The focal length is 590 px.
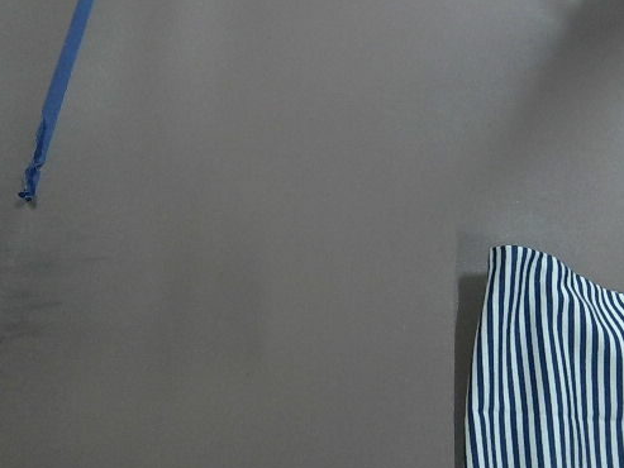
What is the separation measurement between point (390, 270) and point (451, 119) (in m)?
0.115

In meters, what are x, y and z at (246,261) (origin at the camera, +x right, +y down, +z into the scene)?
(-0.037, 0.015, 0.332)

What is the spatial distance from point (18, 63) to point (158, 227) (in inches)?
5.56

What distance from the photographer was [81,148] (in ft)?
1.152

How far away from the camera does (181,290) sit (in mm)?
323

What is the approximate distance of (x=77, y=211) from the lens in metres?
0.336

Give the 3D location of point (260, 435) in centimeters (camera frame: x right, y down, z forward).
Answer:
(-2.6, 10.1, 29.7)

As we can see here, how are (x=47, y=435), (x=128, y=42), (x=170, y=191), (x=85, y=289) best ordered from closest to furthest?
(x=47, y=435) → (x=85, y=289) → (x=170, y=191) → (x=128, y=42)

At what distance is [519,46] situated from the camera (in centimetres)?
41.0

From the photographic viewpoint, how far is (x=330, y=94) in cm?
38.1

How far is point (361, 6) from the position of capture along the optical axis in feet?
1.349

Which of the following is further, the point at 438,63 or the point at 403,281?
the point at 438,63

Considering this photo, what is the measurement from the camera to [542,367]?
1.039ft

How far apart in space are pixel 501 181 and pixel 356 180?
0.093m

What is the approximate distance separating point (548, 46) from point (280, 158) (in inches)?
8.43

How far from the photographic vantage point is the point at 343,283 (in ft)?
1.088

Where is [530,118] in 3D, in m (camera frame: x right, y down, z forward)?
(0.146, -0.077, 0.386)

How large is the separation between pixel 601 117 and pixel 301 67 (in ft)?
0.676

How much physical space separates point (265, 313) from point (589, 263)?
0.197 metres

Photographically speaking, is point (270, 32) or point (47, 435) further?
point (270, 32)

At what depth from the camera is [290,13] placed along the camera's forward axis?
0.403 m

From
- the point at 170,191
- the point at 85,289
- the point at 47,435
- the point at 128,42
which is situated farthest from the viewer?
the point at 128,42

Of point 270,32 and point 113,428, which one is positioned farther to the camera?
point 270,32
